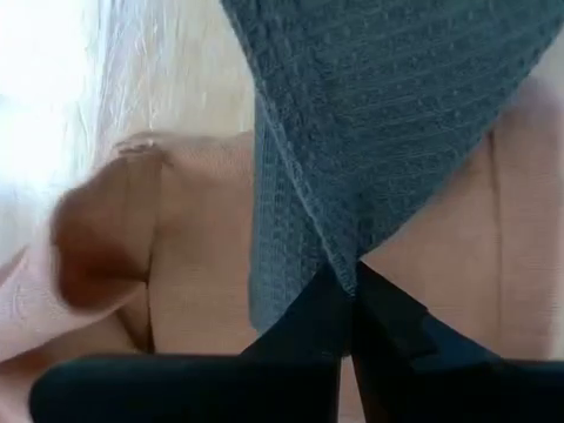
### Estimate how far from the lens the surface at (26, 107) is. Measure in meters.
0.222 meters

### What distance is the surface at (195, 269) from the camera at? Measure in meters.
0.160 meters

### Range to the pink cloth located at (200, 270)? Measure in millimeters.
159 millimeters

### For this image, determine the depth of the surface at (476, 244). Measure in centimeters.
12.1 centimeters

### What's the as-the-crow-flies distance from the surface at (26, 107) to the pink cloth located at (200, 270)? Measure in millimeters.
153 millimeters

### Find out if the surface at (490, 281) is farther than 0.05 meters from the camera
yes

